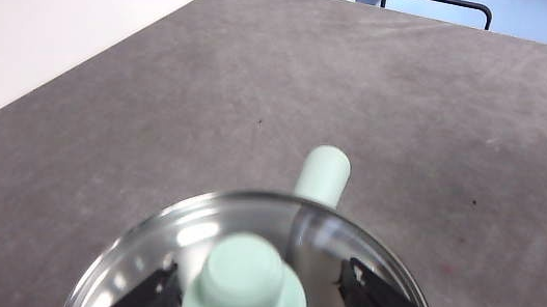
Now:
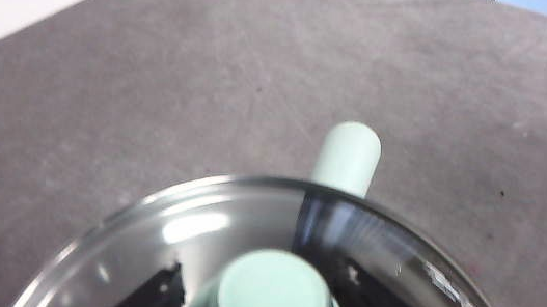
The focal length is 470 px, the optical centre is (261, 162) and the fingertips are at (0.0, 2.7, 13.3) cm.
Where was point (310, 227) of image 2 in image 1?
[289, 231]
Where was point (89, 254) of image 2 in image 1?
[115, 262]
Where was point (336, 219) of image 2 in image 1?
[305, 222]
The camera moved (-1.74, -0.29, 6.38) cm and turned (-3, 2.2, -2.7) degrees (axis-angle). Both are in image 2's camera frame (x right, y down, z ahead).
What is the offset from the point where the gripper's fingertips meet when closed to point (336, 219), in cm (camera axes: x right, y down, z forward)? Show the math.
Same point in image 1: (305, 222)
Lens distortion: small
Without the rotation = (305, 222) rotated by (3, -2.2, 2.7) degrees = (284, 199)
Parallax in x = 284 - 336 = -52 px
Pixels from centre = 284 - 261 = 23 px
Depth = (focal length × move right - pixels from centre × move ahead) / parallax = (470 × (-1.74) - 23 × 6.38) / (-52) = (-817.8 - 146.74) / (-52) = -964.54 / (-52) = 18.5 cm
Right of the camera = (x - centre x) × depth / focal length = (336 - 261) × 18.5 / 470 = 3.0 cm
Down from the camera = (y - centre y) × depth / focal length = (219 - 162) × 18.5 / 470 = 2.2 cm
Offset = (right, down, depth) - fingertips = (3.0, 2.2, 18.5) - (0.0, 2.7, 13.3) = (3.0, -0.5, 5.2) cm
Is that point where the fingertips would close? no
